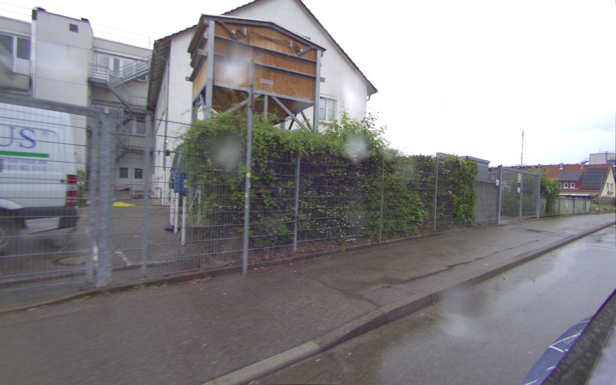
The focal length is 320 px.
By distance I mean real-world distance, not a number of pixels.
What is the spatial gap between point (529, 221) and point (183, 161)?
14.5 metres

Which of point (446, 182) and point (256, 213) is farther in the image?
point (446, 182)

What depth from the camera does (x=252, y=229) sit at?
210 inches

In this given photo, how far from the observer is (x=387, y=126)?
7.36 metres

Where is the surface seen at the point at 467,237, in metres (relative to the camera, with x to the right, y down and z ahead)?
(4.41, 1.27, 8.56)

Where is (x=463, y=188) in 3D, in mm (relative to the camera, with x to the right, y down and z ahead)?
(4970, -5, 9939)

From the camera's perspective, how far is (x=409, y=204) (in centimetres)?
813

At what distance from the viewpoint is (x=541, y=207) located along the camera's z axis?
1552 cm

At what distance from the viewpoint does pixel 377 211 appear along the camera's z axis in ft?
24.0

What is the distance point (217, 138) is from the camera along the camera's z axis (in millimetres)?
5000

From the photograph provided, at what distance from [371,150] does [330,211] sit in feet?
4.81

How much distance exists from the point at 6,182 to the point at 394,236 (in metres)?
7.61

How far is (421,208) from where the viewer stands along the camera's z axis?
835 centimetres

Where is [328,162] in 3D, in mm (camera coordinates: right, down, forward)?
(505, -522, 6495)

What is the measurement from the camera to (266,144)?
5529mm

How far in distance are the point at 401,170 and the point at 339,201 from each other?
2157 millimetres

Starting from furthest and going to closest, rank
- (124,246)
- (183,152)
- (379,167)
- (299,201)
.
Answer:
(379,167) → (124,246) → (299,201) → (183,152)

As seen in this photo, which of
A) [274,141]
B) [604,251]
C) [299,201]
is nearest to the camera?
[274,141]

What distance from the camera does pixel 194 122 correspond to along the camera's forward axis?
4901 mm

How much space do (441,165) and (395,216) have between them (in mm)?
2501

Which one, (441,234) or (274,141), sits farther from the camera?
(441,234)

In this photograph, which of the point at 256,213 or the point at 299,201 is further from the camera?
the point at 299,201

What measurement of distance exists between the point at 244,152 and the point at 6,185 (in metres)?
4.06
